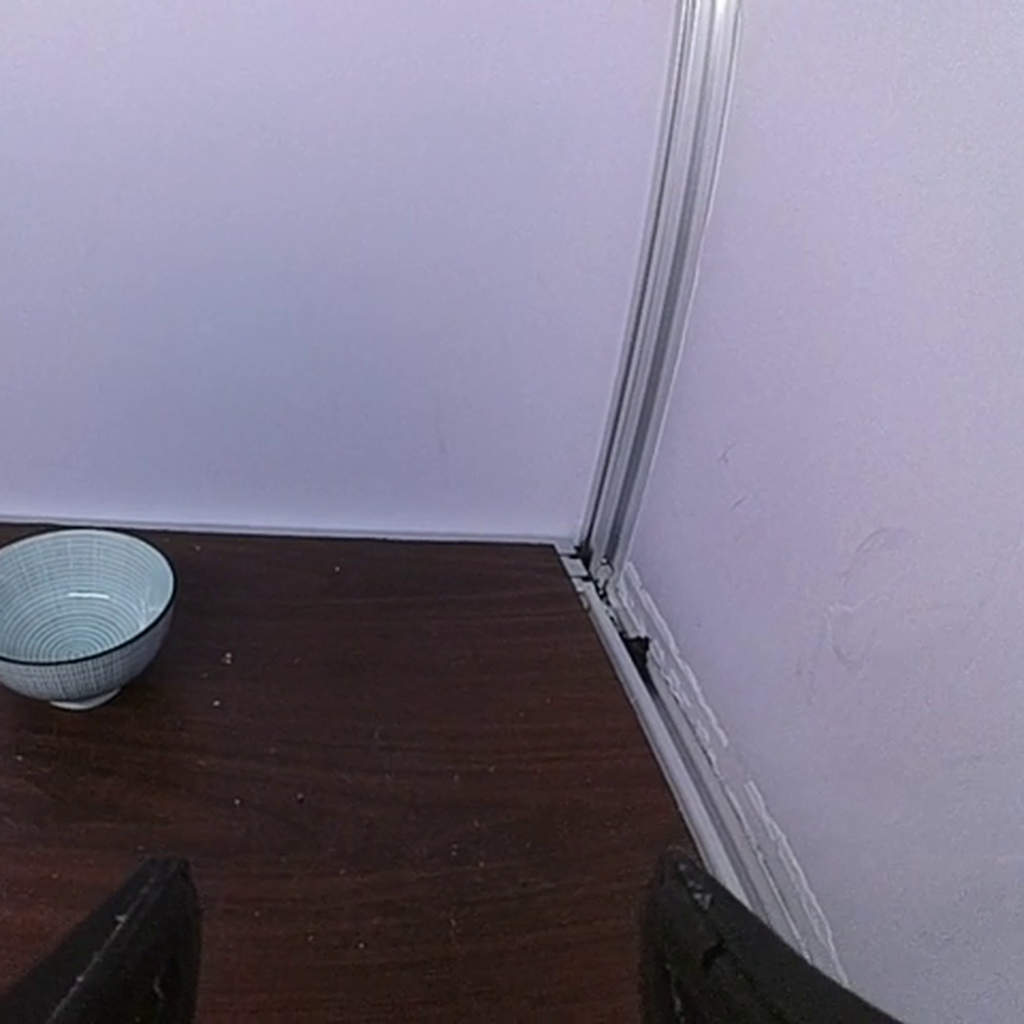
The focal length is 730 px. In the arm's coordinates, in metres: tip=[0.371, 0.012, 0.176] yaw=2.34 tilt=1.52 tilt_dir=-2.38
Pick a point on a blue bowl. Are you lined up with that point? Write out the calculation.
Blue bowl: pixel (65, 613)
Spot straight below the gripper: below the picture
Offset right in the picture ~ -0.172 m
Offset up in the picture ~ 0.232 m
Picture right, in the arm's axes = (cos(yaw), sin(yaw)) = (cos(2.34), sin(2.34)) = (-0.696, 0.718)
Picture up, in the arm's axes = (-sin(yaw), cos(yaw)) = (-0.718, -0.696)
Move = offset right * picture right + offset up * picture up = -0.172 * (-0.696, 0.718) + 0.232 * (-0.718, -0.696) = (-0.047, -0.285) m
Target = tip + move = (0.371, 0.012) + (-0.047, -0.285) = (0.324, -0.273) m
Length of the move = sqrt((-0.047)**2 + (-0.285)**2) = 0.289 m
Lined up (within 0.02 m)? 0.289 >= 0.02, so no
